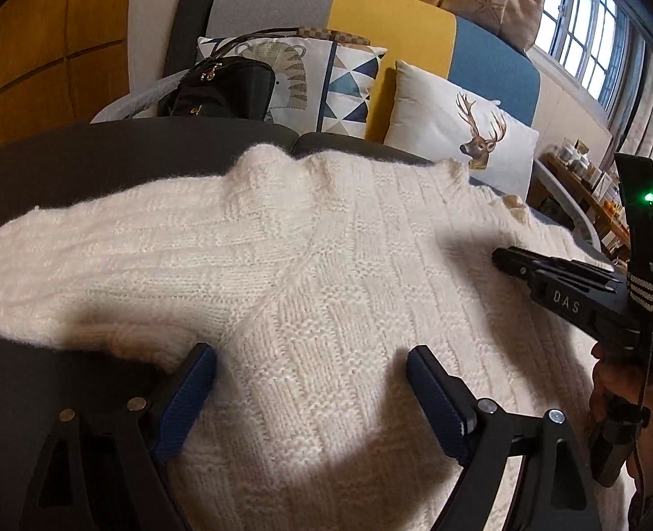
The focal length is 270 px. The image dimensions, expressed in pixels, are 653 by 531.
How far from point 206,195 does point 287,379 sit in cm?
12.7

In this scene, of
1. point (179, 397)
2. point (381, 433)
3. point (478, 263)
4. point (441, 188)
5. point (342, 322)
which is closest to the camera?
point (179, 397)

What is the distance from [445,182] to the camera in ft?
0.784

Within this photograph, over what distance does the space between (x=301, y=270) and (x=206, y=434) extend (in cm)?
9.3

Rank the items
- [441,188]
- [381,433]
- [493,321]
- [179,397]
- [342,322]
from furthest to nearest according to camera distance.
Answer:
1. [441,188]
2. [493,321]
3. [342,322]
4. [381,433]
5. [179,397]

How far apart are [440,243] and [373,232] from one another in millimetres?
56

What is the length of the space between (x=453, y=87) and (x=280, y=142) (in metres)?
0.621

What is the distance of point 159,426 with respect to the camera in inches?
2.35

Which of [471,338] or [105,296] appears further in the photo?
[471,338]

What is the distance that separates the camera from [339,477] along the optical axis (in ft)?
0.283

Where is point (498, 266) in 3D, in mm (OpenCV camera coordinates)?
(139, 0, 190)

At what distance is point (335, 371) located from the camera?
0.114 m

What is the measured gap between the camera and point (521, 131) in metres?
0.618

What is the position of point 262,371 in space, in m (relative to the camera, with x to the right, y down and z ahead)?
(-0.026, 0.044, 0.106)

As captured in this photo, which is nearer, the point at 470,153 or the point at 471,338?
the point at 471,338

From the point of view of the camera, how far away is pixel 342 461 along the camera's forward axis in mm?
91

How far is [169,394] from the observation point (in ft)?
0.238

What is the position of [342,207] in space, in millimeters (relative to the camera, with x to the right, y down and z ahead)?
(11, -39, 182)

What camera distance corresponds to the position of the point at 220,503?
6.9 cm

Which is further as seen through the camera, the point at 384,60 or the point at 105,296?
the point at 384,60

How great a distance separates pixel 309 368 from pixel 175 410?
0.059 meters

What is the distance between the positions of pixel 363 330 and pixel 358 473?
6.9 centimetres

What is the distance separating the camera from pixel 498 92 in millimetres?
625
